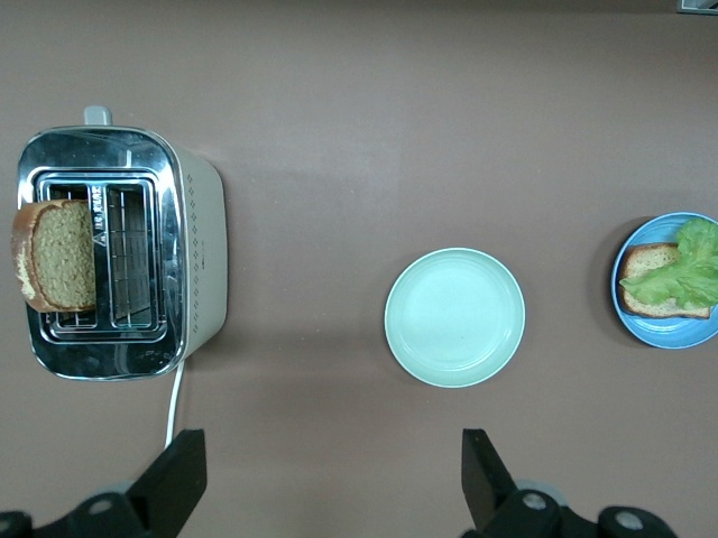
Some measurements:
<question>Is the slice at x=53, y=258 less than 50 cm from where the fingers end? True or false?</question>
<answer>true</answer>
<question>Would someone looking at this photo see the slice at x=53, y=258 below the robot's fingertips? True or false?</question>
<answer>false</answer>
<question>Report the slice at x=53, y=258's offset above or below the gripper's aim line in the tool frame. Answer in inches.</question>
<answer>up 2.2 in</answer>
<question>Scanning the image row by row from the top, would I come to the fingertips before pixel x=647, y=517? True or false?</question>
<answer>true</answer>
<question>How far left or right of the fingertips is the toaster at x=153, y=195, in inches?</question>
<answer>left 7.5 in</answer>
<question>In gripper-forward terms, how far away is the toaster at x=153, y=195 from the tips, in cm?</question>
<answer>~25.9 cm</answer>
